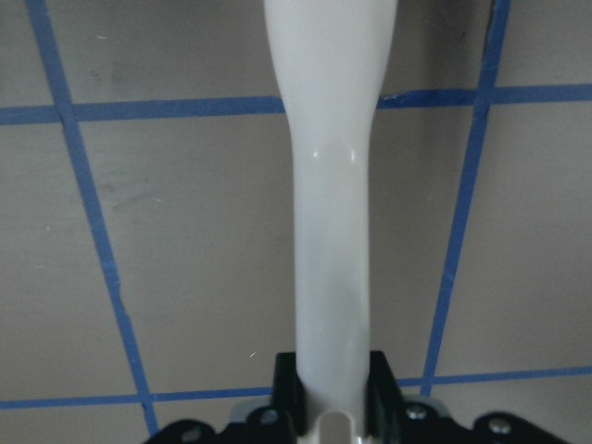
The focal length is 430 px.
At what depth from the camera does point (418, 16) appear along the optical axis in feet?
0.726

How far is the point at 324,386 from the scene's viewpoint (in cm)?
13.5

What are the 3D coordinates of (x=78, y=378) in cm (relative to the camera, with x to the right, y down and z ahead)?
(-17.5, 12.6, 34.4)

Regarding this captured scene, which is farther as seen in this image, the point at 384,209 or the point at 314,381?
the point at 384,209

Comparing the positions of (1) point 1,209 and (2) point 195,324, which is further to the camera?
(2) point 195,324

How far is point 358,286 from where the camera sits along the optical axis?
13.4 centimetres

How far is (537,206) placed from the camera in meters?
0.281

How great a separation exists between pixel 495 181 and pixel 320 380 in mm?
195

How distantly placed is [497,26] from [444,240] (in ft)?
0.438

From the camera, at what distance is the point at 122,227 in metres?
0.277

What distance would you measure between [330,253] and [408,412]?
0.159 feet

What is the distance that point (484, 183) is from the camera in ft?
0.891

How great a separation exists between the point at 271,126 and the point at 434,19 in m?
0.102

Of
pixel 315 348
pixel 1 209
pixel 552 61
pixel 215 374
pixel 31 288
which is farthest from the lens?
pixel 215 374

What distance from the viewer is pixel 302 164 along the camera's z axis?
13.2 cm

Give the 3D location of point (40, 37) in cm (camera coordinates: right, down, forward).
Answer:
(-13.1, -9.5, 22.0)

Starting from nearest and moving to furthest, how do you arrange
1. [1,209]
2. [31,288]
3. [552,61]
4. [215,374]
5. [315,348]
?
[315,348], [552,61], [1,209], [31,288], [215,374]

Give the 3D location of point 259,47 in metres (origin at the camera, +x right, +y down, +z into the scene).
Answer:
(-0.019, -0.092, 0.227)

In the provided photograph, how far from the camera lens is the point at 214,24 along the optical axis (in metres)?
0.221

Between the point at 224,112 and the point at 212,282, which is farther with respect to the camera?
the point at 212,282

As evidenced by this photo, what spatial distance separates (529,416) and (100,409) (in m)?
0.383

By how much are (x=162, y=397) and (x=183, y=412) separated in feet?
0.086

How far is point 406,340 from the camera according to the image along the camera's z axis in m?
0.338
